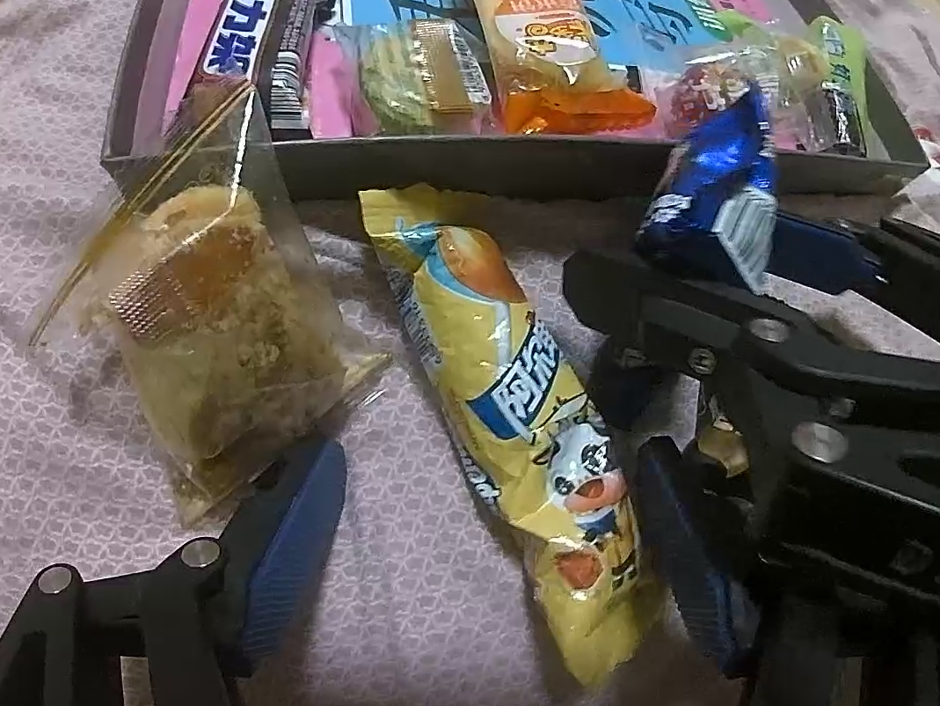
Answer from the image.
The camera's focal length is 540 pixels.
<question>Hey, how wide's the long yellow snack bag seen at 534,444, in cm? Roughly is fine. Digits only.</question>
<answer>3</answer>
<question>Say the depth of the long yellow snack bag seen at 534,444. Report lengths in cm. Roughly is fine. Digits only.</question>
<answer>10</answer>
